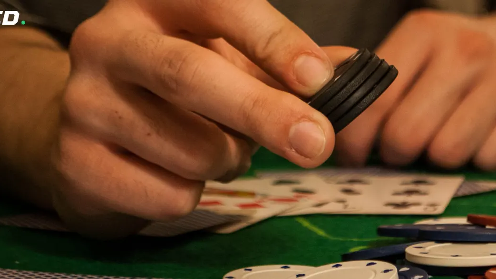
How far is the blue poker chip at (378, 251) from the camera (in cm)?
55.2
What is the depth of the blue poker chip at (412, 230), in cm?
57.0
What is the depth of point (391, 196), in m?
0.648
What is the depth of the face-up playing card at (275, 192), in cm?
66.4
